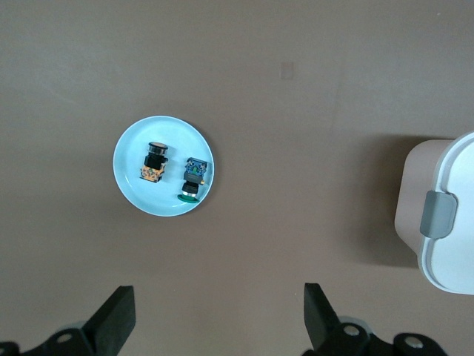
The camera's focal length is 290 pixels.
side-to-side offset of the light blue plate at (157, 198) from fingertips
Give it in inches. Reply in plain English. Something like 5.8 inches to the left.
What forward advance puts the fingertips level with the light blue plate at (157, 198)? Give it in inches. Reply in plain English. Something like 15.1 inches.
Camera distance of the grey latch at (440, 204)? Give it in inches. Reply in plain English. It's 14.9 inches away.
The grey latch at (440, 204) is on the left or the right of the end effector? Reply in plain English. My answer: right.
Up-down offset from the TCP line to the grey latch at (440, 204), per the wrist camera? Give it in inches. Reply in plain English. Looks like 0.5 inches up.
